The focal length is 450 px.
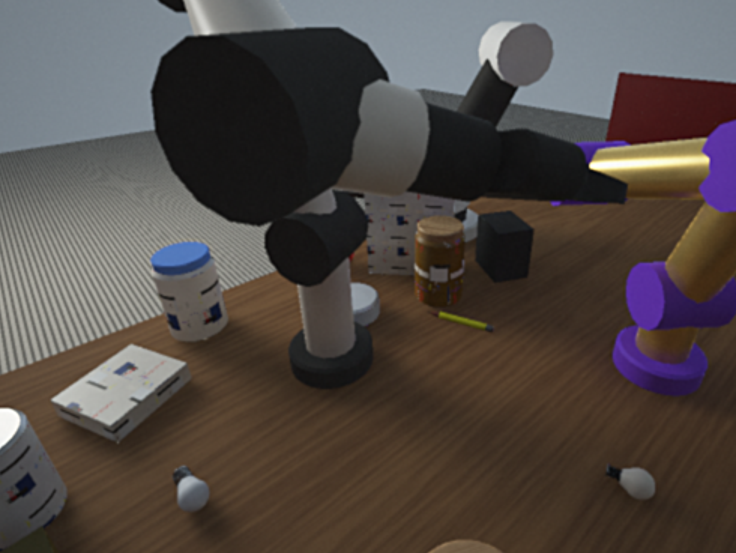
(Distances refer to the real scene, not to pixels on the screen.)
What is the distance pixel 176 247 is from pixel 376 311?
1.013 feet

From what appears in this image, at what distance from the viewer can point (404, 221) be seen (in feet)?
2.56

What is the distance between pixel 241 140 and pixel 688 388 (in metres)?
0.60

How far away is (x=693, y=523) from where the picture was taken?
0.42 m

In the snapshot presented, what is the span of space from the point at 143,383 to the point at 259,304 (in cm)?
22.6

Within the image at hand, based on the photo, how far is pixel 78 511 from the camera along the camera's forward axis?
491 mm

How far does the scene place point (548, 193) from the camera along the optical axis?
0.28m

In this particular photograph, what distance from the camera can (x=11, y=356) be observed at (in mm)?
1693

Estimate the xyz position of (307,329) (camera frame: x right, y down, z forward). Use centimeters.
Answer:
(-7.6, 6.7, 59.7)

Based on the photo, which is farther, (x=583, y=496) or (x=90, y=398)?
(x=90, y=398)

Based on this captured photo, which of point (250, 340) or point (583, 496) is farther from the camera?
point (250, 340)

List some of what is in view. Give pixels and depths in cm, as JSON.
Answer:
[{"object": "jar", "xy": [190, 290], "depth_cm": 66.0}, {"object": "bulb", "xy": [190, 490], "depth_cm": 46.9}]

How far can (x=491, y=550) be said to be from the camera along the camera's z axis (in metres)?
0.30

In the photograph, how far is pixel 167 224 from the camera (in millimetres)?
2598

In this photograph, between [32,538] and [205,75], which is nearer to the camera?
[205,75]

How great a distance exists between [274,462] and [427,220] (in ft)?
1.33

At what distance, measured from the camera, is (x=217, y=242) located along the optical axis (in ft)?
7.80

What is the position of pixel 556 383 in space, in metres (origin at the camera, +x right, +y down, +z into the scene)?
(0.248, 0.140, 0.585)
